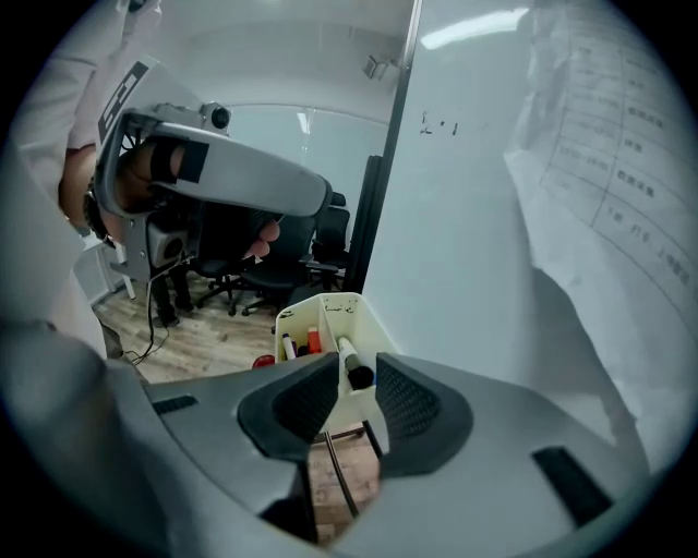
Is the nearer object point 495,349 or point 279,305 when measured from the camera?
point 495,349

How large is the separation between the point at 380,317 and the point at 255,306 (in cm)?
167.4

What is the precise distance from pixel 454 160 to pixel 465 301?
91mm

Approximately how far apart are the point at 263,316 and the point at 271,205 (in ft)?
5.361

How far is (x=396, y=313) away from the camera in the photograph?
0.147 m

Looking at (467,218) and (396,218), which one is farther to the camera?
(396,218)

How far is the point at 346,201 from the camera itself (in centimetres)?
221.3

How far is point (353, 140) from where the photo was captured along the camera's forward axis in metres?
1.887

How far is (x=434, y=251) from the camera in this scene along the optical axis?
0.352 feet

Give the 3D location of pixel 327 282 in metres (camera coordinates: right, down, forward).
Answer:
(-0.252, 0.072, 1.605)

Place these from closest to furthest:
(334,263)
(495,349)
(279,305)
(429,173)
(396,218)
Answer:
(495,349)
(429,173)
(396,218)
(279,305)
(334,263)

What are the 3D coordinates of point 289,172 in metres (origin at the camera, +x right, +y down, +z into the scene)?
(-0.030, -0.048, 0.067)

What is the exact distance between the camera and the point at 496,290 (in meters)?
0.067

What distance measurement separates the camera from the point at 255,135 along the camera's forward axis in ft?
5.485

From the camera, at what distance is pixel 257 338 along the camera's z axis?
1214 millimetres

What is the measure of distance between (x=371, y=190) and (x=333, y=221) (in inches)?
79.45

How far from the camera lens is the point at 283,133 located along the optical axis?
1.726m

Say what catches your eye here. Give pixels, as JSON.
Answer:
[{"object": "tray", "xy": [319, 315]}]
